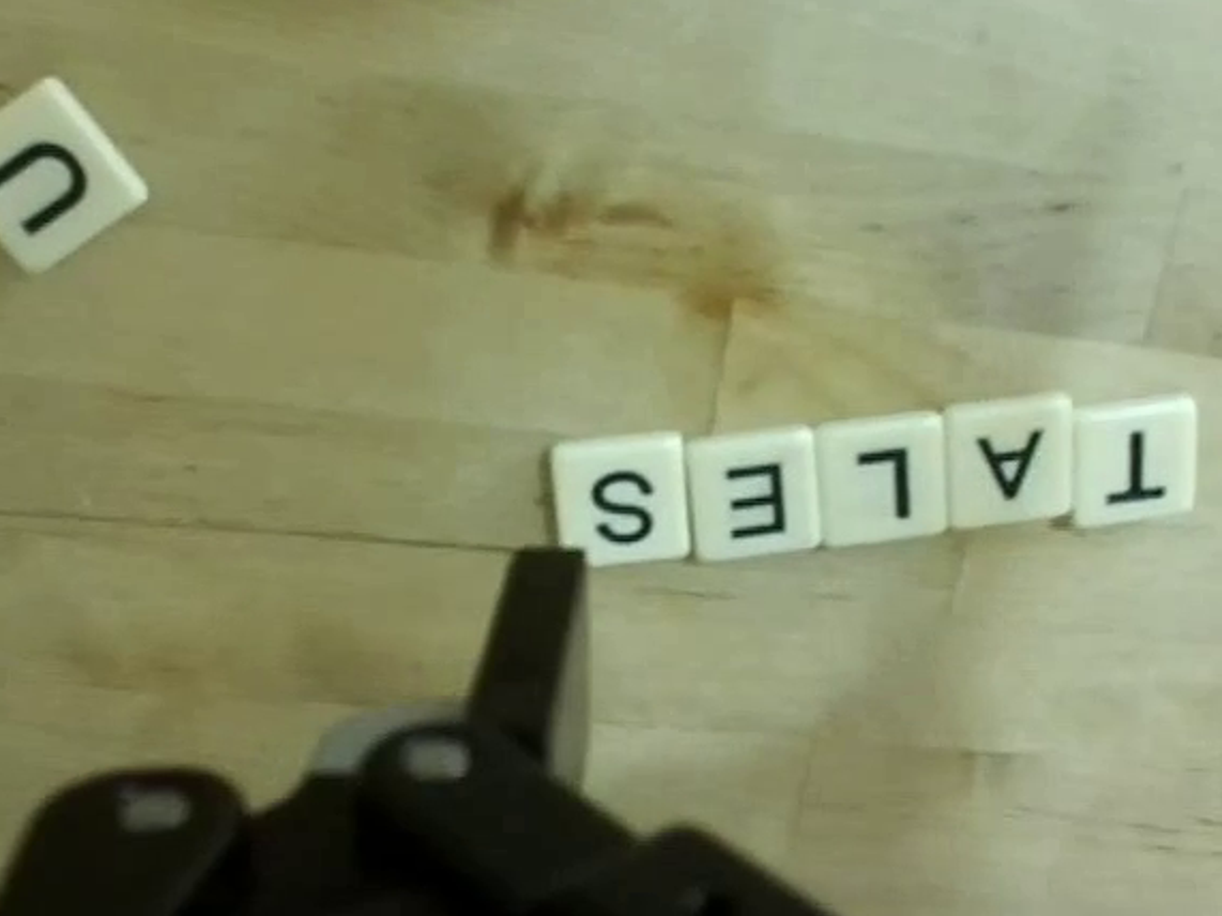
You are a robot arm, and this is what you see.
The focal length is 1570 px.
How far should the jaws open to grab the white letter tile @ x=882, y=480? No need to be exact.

Somewhere near 0.02 meters.

